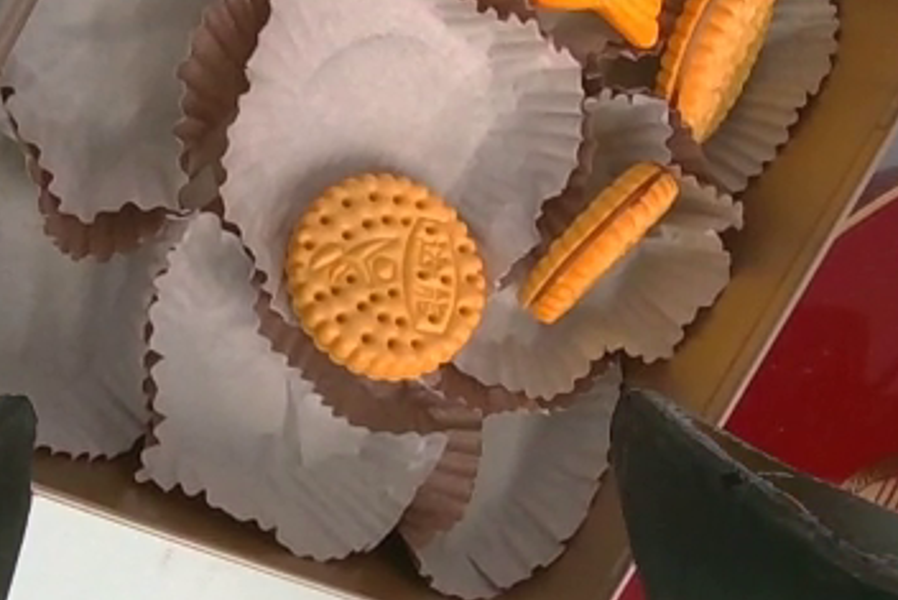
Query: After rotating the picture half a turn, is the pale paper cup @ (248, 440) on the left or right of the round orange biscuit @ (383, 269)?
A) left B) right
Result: B
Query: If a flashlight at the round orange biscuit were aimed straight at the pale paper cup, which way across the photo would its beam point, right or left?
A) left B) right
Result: A
